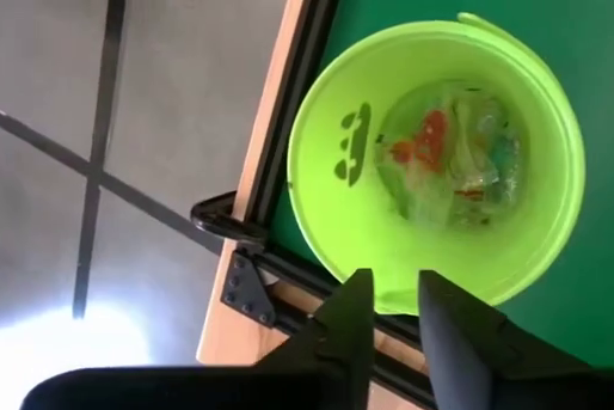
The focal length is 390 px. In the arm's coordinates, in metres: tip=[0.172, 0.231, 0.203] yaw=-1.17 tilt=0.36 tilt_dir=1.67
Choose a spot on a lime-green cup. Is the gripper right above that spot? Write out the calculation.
Lime-green cup: pixel (495, 257)
Where the gripper would land: (463, 190)
Error right in the image ≈ 0.025 m
Error up in the image ≈ -0.032 m
Image right, in the arm's axes = (cos(yaw), sin(yaw)) = (cos(-1.17), sin(-1.17)) = (0.390, -0.921)
Image up, in the arm's axes = (-sin(yaw), cos(yaw)) = (0.921, 0.390)
Move = error right × image right + error up × image up = 0.025 × (0.390, -0.921) + (-0.032) × (0.921, 0.390) = (-0.020, -0.036) m
New position = tip + move = (0.172, 0.231) + (-0.020, -0.036) = (0.152, 0.195) m
Length of the move = √((-0.020)² + (-0.036)²) = 0.041 m
Lined up (within 0.02 m)? 0.041 ≥ 0.02, so no
